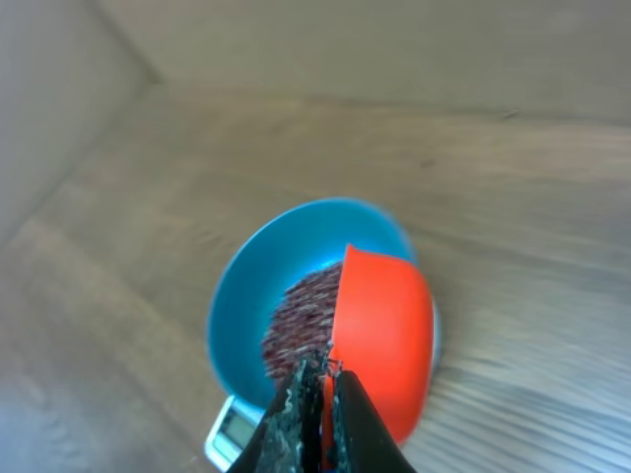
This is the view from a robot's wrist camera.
Q1. How far does point [573, 308] lie from the point of view of this shot? Give it in cm. Number only.
A1. 31.4

Q2. Pick the farther one: point [519, 287] or point [53, 103].
A2. point [53, 103]

Q3. Checking: how far is point [80, 22] from my camera right now? Give it in cm. Number only.
A3. 83.7

Q4. Which of point [623, 42] and point [175, 83] is the camera farther from?
A4. point [175, 83]

Q5. I'd like the distance from the camera to point [130, 142]. Give it in cm. Number only.
A5. 85.5

Q6. What's the as-the-crow-flies distance from point [53, 103] to point [130, 142]? Give it in cm. Number only.
A6. 17.0

